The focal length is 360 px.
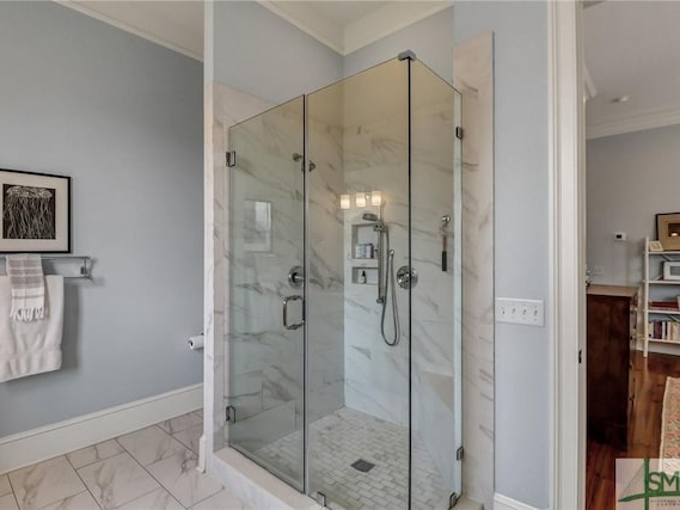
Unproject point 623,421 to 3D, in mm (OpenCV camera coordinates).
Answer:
(1824, 1068, 2214)

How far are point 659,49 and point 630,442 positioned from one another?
3.32 m

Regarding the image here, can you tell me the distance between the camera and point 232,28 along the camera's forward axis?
7.26 ft

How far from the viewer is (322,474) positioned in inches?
72.6

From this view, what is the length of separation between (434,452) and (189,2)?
10.1 feet

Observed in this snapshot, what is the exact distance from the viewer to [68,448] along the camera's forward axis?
234 cm

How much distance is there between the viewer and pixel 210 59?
2.13 m

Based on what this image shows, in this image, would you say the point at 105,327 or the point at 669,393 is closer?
the point at 105,327

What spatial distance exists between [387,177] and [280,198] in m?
0.68

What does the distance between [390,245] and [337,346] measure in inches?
31.8

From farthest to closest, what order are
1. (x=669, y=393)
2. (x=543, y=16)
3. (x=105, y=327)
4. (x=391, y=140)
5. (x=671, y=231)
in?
(x=671, y=231), (x=669, y=393), (x=105, y=327), (x=391, y=140), (x=543, y=16)

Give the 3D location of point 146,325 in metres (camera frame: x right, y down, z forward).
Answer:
(-1.43, 0.52, 2.72)

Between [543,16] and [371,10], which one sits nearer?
[543,16]

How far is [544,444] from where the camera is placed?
142 centimetres

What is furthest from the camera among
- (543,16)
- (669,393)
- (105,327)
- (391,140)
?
(669,393)

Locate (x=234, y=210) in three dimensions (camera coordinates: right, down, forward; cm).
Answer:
(-65, -27, 224)

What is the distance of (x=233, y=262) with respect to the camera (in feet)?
7.36

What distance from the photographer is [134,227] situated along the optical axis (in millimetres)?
2658

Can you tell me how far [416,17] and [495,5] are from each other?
1.09 m

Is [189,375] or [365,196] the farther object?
[189,375]

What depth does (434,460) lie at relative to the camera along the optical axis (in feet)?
5.57

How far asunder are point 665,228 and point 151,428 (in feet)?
19.5

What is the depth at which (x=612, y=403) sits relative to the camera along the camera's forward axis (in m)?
2.25
